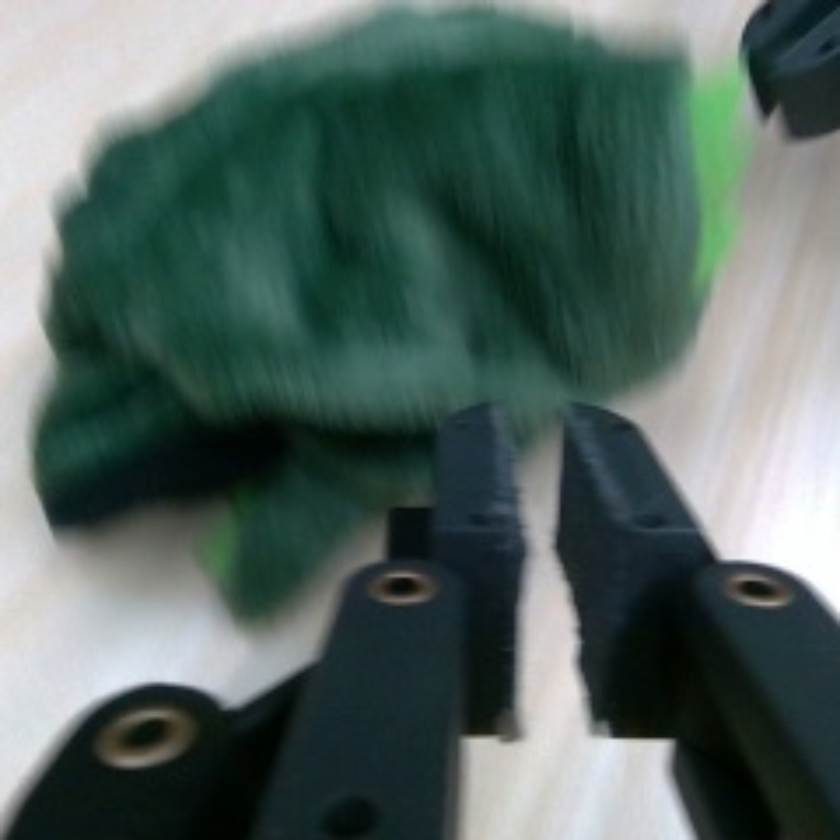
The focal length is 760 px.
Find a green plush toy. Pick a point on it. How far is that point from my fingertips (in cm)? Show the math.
Where the fingertips would meet: at (530, 470), depth ~ 11.4 cm
Green plush toy: at (411, 236), depth ~ 16.0 cm
Forward = object depth - fingertip depth = 16.0 - 11.4 = 4.6 cm
Right of the fingertips ~ -2.1 cm
Down from the fingertips ~ -4.6 cm
Straight-line distance = sqrt(forward**2 + right**2 + down**2) = sqrt(4.6**2 + (-2.1)**2 + (-4.6)**2) = 6.8 cm
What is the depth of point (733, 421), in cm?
20.3
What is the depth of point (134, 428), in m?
0.16
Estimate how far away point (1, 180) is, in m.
0.24
